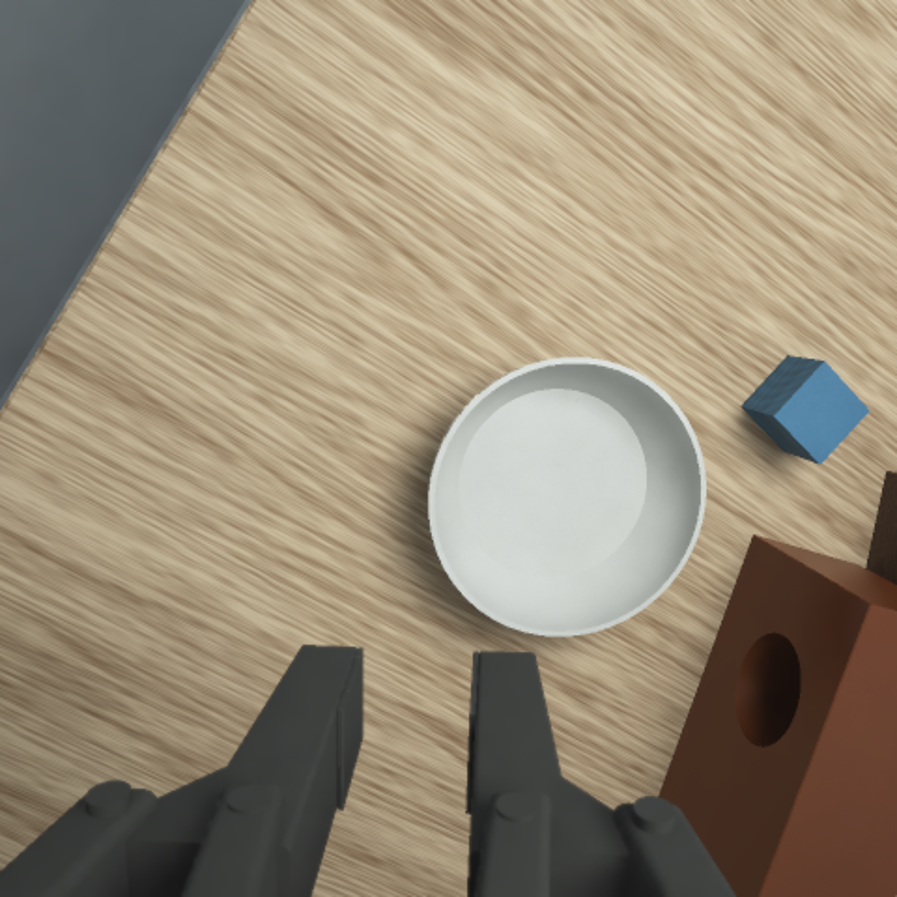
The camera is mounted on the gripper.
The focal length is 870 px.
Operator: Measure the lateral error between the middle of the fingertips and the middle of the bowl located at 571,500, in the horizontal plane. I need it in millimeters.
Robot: 77 millimeters
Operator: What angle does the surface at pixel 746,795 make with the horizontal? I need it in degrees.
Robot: 90°
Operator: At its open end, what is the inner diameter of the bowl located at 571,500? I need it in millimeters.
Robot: 107 millimeters
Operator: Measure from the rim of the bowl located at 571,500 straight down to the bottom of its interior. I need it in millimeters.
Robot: 28 millimeters
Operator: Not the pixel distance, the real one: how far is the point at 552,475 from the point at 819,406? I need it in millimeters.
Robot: 113 millimeters
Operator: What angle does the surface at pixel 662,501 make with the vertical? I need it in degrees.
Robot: 36°
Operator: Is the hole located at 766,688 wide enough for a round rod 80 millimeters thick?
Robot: no
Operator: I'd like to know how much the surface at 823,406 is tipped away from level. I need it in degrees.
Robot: 0°
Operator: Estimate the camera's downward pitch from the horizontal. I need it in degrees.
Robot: 78°
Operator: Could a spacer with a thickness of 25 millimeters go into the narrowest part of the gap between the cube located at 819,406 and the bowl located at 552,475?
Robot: yes
